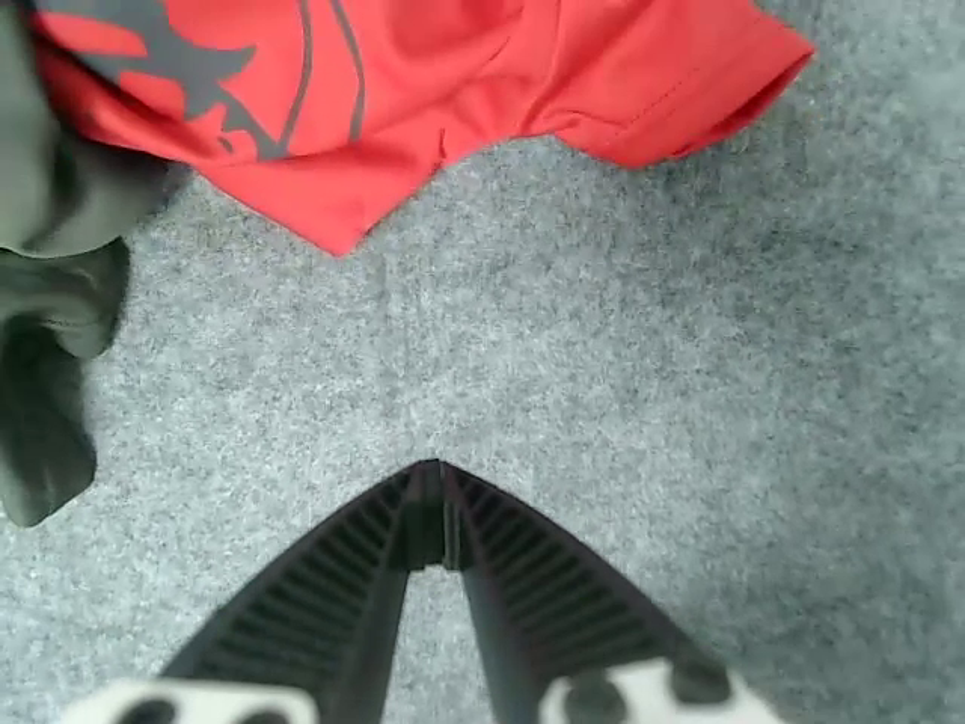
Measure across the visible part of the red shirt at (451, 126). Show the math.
Real size ≈ 20.1 cm
Edge pixels: (76, 126), (741, 126)
Size in the image = 741 − 76 = 665 px
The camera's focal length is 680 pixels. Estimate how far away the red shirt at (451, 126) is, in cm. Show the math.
Distance from the camera = focal length × real size ÷ size in the image = 680 × 20.1 ÷ 665 = 20.6 cm
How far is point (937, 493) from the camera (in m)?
0.232
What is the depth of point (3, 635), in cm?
27.8
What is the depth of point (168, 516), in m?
0.266
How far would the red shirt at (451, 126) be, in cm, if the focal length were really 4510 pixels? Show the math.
Distance from the camera = focal length × real size ÷ size in the image = 4510 × 20.1 ÷ 665 = 136.3 cm
